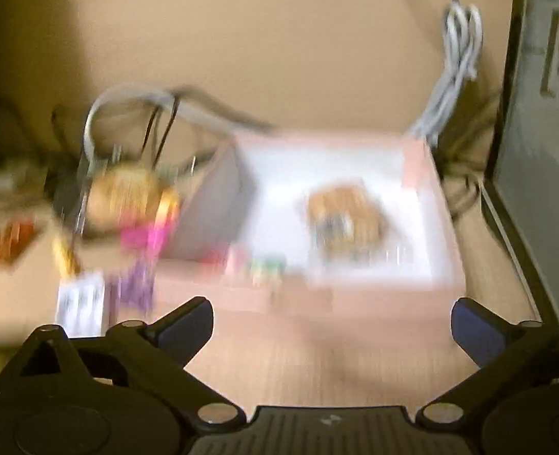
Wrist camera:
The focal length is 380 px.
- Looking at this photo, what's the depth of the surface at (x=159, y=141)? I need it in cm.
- 47.1 centimetres.
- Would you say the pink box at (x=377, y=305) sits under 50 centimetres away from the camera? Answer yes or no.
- Yes.
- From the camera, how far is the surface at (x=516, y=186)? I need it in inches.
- 11.4 inches.
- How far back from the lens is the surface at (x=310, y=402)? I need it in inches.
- 8.7 inches.
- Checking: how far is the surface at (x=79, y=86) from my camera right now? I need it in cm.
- 43.9 centimetres.
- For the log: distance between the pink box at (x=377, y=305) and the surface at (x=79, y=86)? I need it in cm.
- 45.6 centimetres.
